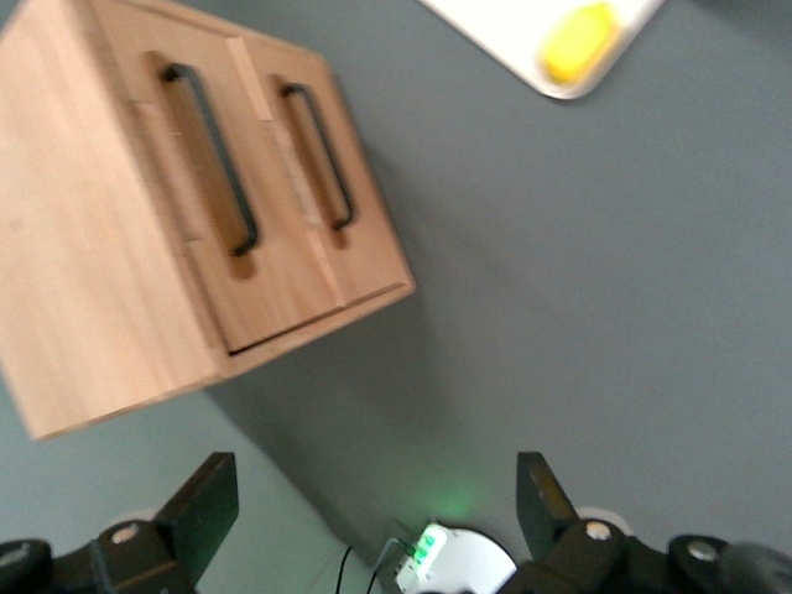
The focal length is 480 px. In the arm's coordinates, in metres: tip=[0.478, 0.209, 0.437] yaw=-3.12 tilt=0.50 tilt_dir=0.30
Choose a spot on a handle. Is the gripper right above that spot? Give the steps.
Handle: at (175, 71)
Going straight down, the gripper lands at: (580, 249)
Offset right in the picture ≈ -0.291 m
Offset up in the picture ≈ 0.175 m
Picture right, in the arm's axes = (cos(yaw), sin(yaw)) = (cos(-3.12), sin(-3.12)) = (-1.000, -0.022)
Picture up, in the arm's axes = (-sin(yaw), cos(yaw)) = (0.022, -1.000)
Move = offset right · picture right + offset up · picture up = -0.291 · (-1.000, -0.022) + 0.175 · (0.022, -1.000) = (0.295, -0.169) m
New position = tip + move = (0.478, 0.209) + (0.295, -0.169) = (0.773, 0.040) m
Length of the move = √(0.295² + (-0.169)²) = 0.340 m
Lined up (within 0.02 m)? 0.340 ≥ 0.02, so no
